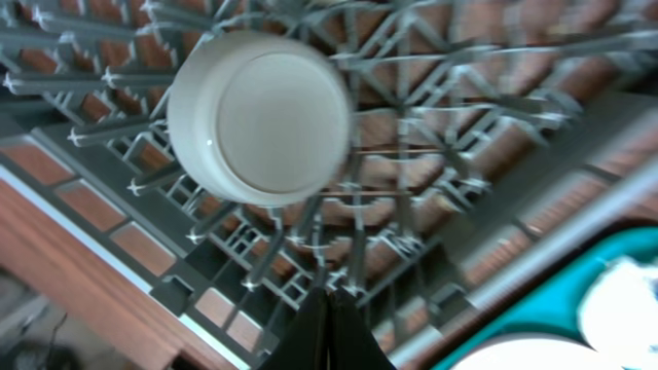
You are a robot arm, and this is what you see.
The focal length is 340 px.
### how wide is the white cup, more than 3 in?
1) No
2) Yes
2)

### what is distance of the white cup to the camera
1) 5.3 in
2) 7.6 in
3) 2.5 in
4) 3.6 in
2)

